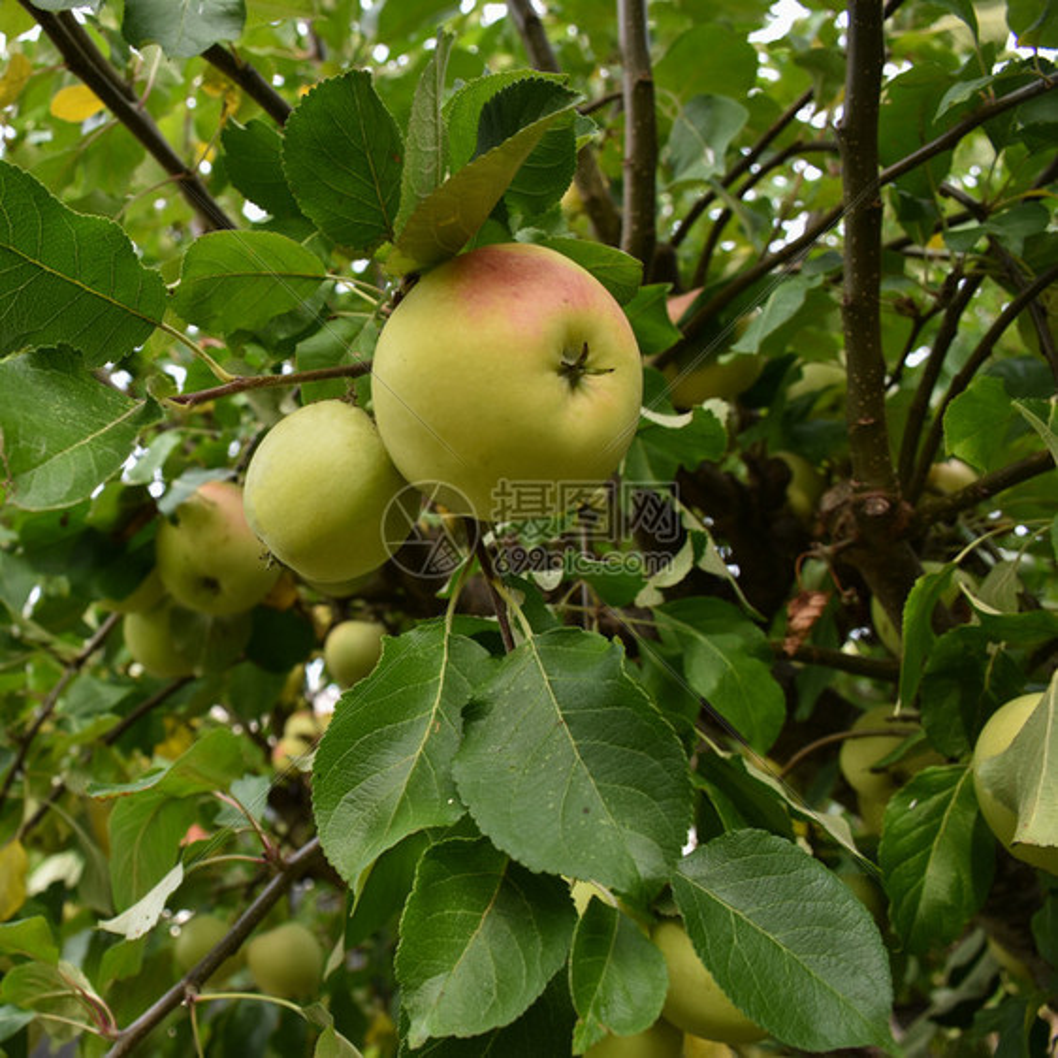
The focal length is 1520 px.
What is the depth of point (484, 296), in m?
0.411
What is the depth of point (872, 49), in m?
0.521
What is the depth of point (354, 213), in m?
0.446
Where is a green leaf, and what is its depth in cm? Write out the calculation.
Position in the image: (575, 765)
Edge pixels: (509, 654), (652, 895)
Span in pixels = sqrt((652 - 509)**2 + (895 - 654)**2) = 280 px
Physical span ~ 7.5 cm
Distance from the camera = focal length * physical span / span in pixels = 1520 * 7.5 / 280 = 40.7 cm
